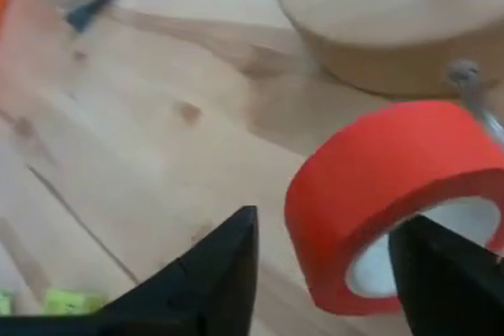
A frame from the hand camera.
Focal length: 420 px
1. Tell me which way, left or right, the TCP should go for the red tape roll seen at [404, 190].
Right, as far as I can tell.
